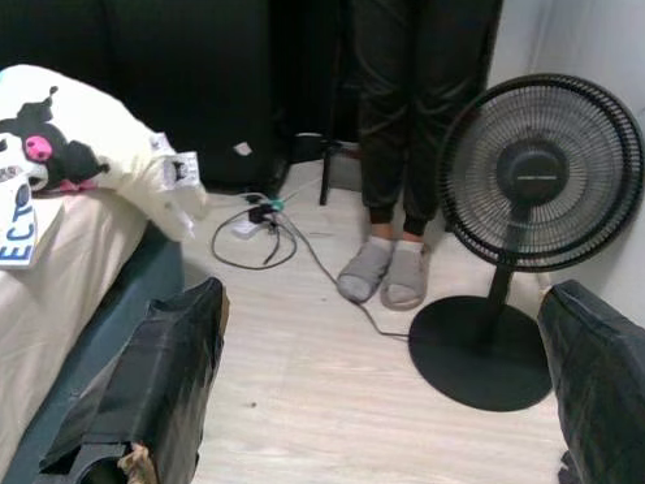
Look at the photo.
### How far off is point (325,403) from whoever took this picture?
I'd estimate 108.5 cm.

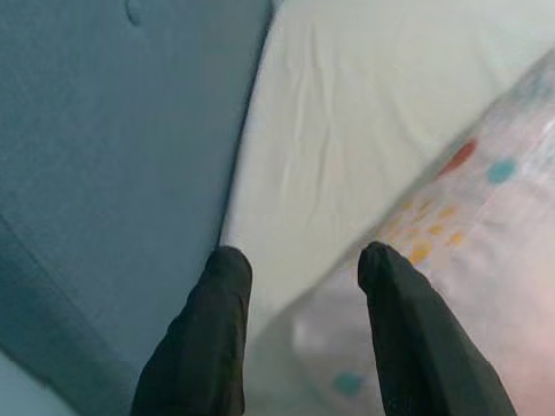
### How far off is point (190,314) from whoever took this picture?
I'd estimate 7.8 cm.

